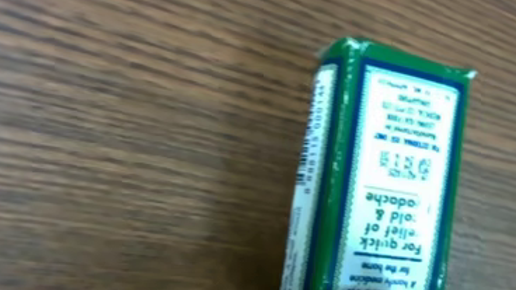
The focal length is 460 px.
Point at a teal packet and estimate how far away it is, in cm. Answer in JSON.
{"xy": [368, 241], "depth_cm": 8.9}
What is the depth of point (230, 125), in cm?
10.8
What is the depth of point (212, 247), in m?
0.104
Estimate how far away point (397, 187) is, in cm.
9.1
